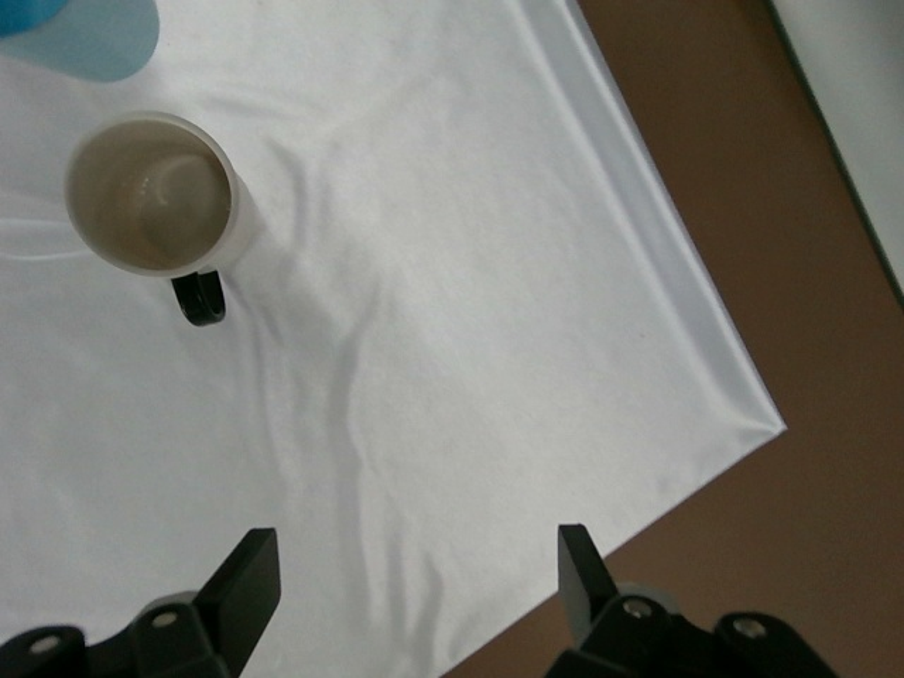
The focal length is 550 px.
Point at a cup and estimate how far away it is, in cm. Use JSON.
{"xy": [158, 201], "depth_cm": 38.4}
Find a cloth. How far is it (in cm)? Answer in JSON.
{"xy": [475, 349], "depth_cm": 44.6}
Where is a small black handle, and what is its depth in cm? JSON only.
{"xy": [199, 293], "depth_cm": 36.9}
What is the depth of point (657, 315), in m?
0.474
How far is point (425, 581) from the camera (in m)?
0.454
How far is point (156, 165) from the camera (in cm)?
37.4
